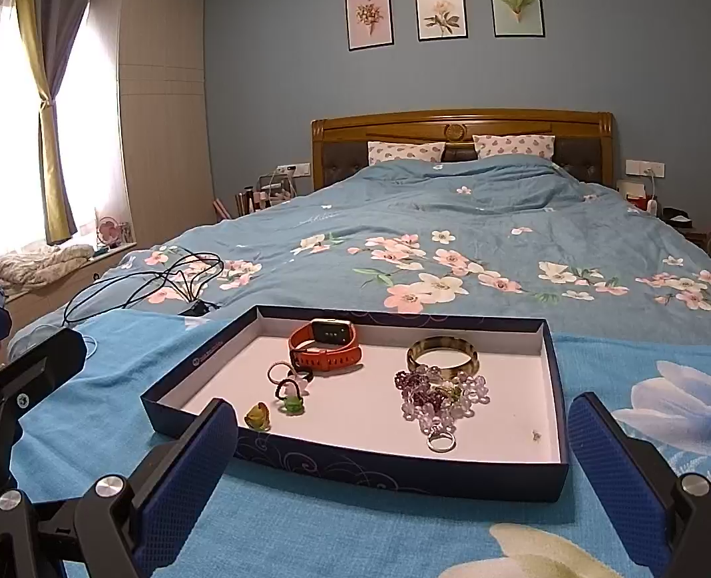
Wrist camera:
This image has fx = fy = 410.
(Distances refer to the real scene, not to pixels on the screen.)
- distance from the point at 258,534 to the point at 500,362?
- 24.4 cm.
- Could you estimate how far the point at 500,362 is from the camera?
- 33.9 cm.
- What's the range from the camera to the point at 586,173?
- 187.5 cm.
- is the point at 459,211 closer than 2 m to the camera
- Yes.
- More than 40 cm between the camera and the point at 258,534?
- No.
